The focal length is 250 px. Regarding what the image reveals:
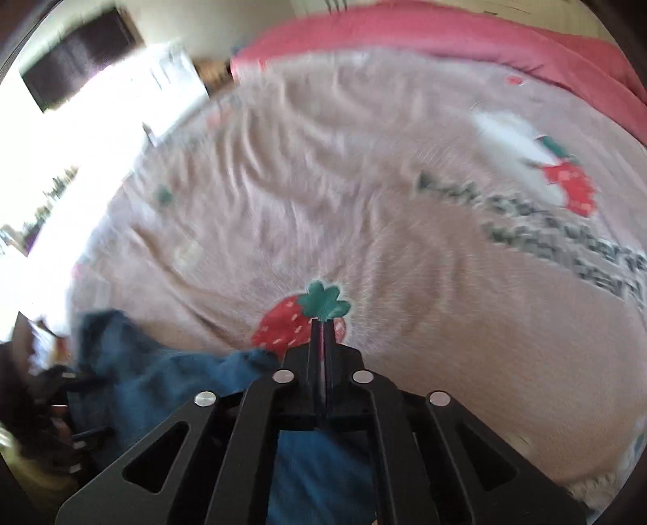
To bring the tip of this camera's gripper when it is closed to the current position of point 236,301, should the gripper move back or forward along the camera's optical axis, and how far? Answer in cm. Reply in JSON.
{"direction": "forward", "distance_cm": 5.1}

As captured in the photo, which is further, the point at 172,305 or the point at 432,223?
the point at 172,305

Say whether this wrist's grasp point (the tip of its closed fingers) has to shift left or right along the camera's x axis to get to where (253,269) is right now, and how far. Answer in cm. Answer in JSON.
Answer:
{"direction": "left", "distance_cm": 5.4}

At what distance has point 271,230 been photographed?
20.2cm

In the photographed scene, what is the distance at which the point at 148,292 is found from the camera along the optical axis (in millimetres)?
214

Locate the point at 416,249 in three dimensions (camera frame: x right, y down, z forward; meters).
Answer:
(0.062, -0.011, 0.153)

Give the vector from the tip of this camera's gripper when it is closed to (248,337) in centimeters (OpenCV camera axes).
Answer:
(-5.2, 1.3, 3.2)

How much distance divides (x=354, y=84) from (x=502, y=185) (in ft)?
0.91

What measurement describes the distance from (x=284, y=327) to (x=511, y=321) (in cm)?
14.3

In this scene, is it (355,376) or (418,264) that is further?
(418,264)

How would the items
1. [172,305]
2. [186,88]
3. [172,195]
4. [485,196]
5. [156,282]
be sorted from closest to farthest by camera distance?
[485,196], [172,305], [156,282], [172,195], [186,88]

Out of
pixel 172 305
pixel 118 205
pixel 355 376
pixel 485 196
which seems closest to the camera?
pixel 355 376

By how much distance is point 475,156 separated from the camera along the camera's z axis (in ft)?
0.57

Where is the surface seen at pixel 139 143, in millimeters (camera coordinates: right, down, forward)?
(-1018, -686, 979)

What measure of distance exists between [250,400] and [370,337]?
0.291 feet

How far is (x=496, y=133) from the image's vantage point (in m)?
0.18

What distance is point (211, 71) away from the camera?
3.833ft

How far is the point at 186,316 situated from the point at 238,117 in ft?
1.19

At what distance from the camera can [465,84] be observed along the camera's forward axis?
230 mm

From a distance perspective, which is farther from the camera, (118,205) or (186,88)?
(186,88)

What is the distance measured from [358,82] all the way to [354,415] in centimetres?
40.9

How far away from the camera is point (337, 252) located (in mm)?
171

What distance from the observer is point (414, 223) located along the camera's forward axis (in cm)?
16.3

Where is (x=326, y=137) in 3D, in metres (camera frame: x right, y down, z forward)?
(0.005, -0.142, 0.246)

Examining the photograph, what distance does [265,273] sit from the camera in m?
0.18

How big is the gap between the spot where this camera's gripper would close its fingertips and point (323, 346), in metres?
0.03

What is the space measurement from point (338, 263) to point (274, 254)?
0.05 meters
